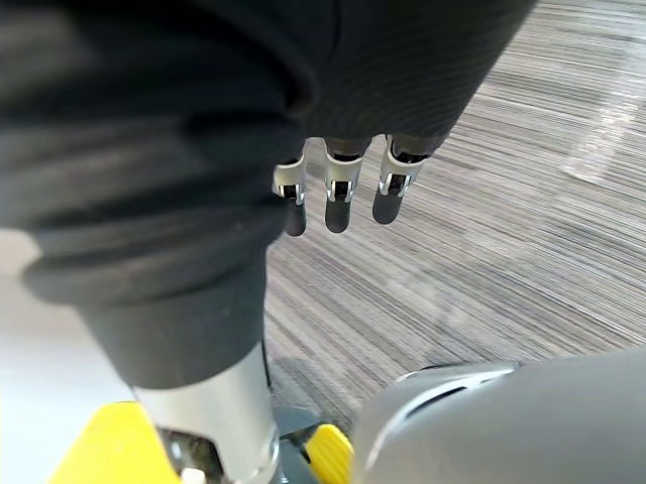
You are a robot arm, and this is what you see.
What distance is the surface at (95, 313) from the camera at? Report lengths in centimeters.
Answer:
Roughly 5.0 cm.
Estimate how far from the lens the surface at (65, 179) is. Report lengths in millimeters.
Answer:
Roughly 41 mm from the viewpoint.
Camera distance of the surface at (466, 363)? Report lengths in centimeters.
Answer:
Maybe 50.5 cm.
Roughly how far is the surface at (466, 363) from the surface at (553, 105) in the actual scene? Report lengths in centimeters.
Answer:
approx 48.7 cm
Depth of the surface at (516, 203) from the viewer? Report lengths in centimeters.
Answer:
The surface at (516, 203) sits about 53.4 cm away.
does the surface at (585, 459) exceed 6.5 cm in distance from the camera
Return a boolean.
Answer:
True
